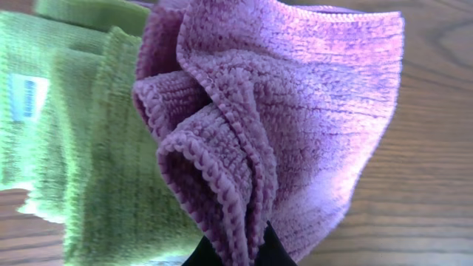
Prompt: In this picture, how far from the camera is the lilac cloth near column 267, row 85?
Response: 11.6 cm, roughly.

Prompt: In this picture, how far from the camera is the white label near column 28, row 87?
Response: 10.9 cm, roughly.

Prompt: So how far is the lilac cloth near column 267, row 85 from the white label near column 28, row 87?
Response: I get 11.1 cm.

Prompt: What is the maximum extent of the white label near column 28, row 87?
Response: I make the white label near column 28, row 87 about 2.1 cm.

